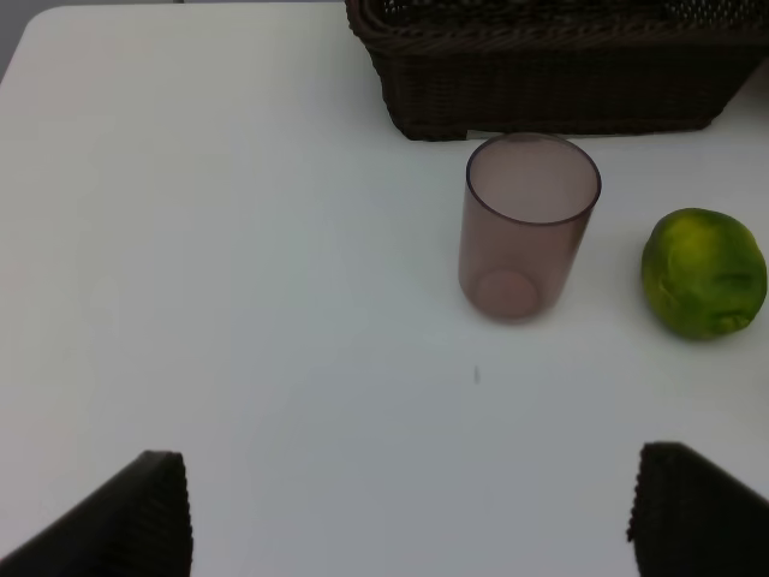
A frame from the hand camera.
**Measure the width of the mauve cup from the image.**
Around 6.4 centimetres

**What's the overall length of the mauve cup?**
Around 10.7 centimetres

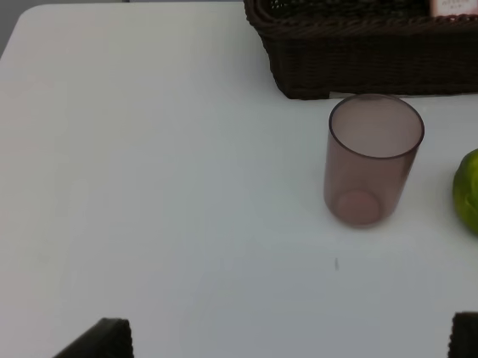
**Measure the width of the cup from the image.**
Around 6.4 centimetres

**What's the overall length of the cup?**
Around 10.8 centimetres

